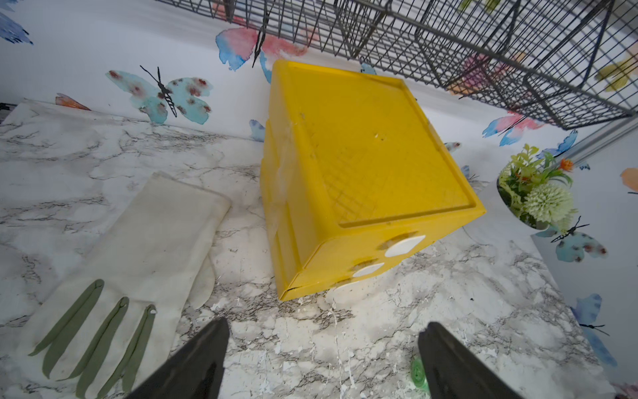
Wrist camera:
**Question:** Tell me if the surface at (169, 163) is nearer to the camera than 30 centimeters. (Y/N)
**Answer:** N

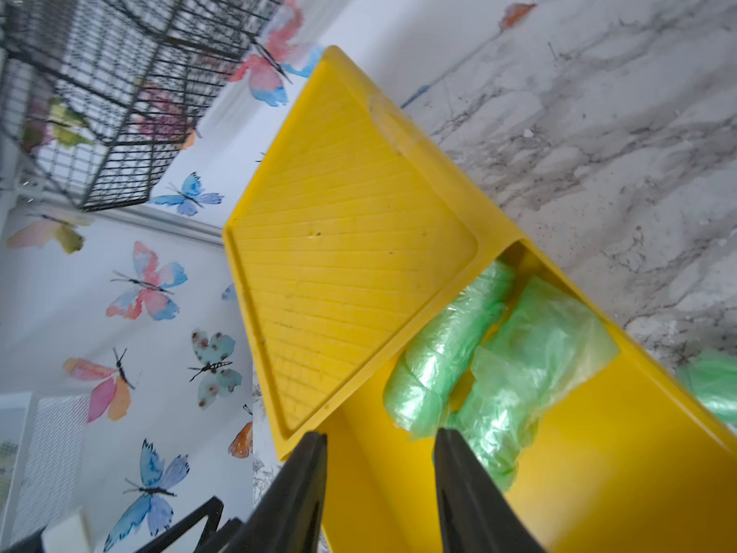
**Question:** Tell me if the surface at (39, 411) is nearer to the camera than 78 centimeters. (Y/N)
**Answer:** Y

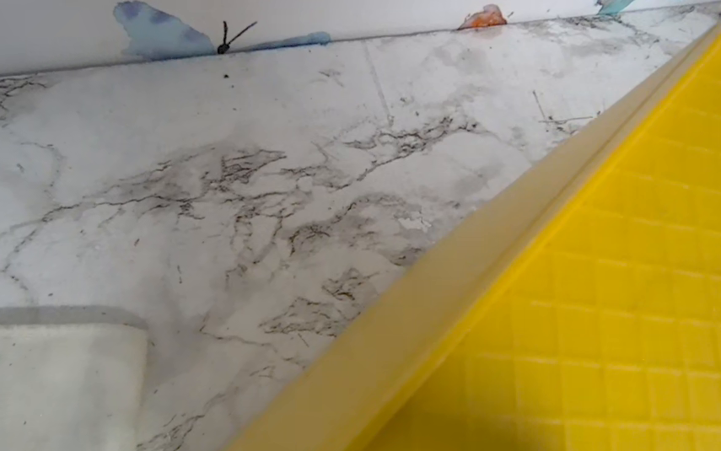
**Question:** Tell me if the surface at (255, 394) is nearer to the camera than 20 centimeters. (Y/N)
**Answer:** N

